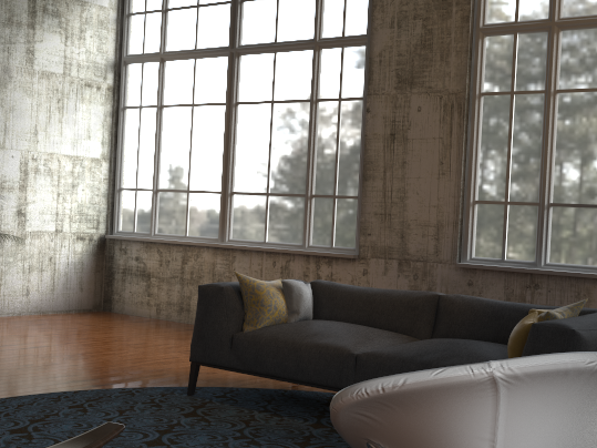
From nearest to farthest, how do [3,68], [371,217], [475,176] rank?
[475,176] < [371,217] < [3,68]

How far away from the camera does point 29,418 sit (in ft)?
19.8

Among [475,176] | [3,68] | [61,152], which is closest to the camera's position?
[475,176]

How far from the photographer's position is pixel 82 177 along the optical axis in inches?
479

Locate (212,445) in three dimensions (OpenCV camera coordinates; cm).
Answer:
(-50, 127, 562)

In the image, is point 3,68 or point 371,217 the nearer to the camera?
point 371,217

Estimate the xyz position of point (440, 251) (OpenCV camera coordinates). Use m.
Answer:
(1.38, 0.27, 9.63)

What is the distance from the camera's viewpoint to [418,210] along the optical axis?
32.1 ft

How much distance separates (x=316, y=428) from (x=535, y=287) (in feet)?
11.7

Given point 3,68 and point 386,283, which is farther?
point 3,68

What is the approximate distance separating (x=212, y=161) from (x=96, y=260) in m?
2.13

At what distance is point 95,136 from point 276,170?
2699 mm

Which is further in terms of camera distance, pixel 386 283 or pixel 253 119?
pixel 253 119

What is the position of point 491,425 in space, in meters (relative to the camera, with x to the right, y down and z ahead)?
(0.50, 0.52, 2.54)

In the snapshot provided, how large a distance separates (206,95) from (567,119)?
4.46 meters

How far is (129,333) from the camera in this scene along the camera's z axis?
1044 cm

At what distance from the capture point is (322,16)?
1064 centimetres

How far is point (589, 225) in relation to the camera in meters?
8.83

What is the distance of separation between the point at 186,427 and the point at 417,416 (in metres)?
3.66

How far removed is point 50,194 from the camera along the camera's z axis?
1176cm

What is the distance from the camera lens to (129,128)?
12.4m

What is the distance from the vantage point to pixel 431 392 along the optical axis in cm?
253

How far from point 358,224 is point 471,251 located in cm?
131
